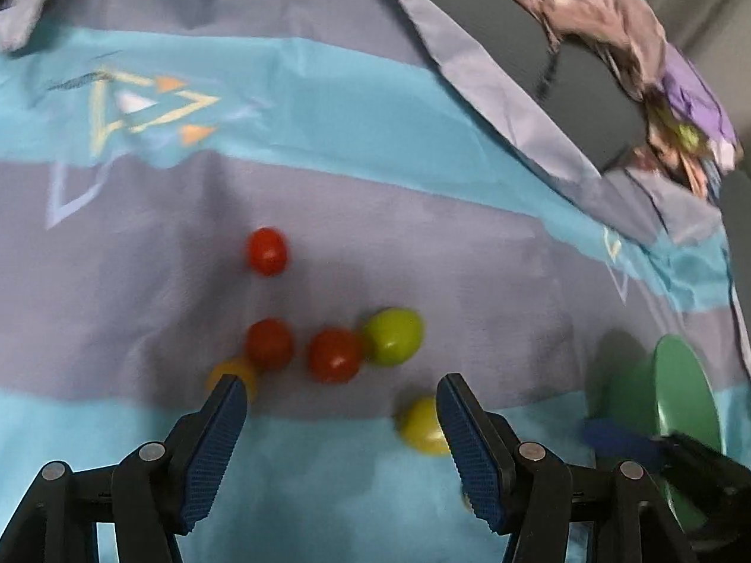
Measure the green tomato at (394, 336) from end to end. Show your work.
Real size ≈ 3.2 cm
Edge pixels: (388, 309), (401, 363)
Size in the image = sqrt((401 - 388)^2 + (363 - 309)^2) = 56 px
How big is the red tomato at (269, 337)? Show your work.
Real size ≈ 2.7 cm
Edge pixels: (269, 318), (269, 370)
Size in the image = 370 - 318 = 52 px
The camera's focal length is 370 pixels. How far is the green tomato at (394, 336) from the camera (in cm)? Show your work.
Depth = focal length * real size / size in the image = 370 * 3.2 / 56 = 21.1 cm
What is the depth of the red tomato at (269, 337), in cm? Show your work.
Depth = focal length * real size / size in the image = 370 * 2.7 / 52 = 19.2 cm
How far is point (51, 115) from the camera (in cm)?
21.2
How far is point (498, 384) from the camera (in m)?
0.238
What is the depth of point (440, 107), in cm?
40.2
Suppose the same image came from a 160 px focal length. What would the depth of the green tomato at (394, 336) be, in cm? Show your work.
Depth = focal length * real size / size in the image = 160 * 3.2 / 56 = 9.1 cm
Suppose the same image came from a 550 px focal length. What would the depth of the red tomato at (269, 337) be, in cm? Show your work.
Depth = focal length * real size / size in the image = 550 * 2.7 / 52 = 28.6 cm
